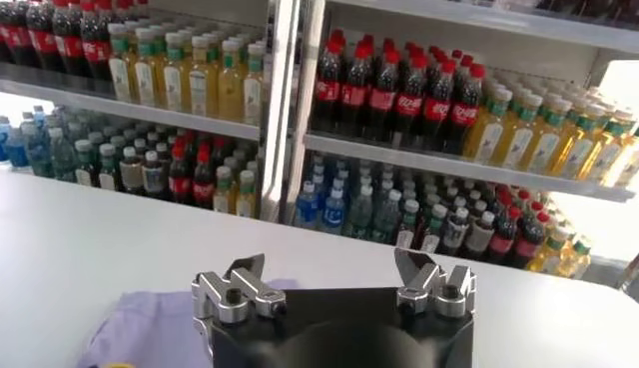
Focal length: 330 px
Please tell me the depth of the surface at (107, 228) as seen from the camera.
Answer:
It's roughly 33.6 cm from the lens.
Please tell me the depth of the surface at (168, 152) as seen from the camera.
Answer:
It's roughly 102.2 cm from the lens.
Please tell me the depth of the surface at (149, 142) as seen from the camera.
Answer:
It's roughly 105.5 cm from the lens.
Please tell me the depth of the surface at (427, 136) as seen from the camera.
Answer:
It's roughly 86.7 cm from the lens.
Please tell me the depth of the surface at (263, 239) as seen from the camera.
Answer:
It's roughly 35.8 cm from the lens.
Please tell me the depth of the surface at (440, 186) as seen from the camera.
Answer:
It's roughly 108.6 cm from the lens.
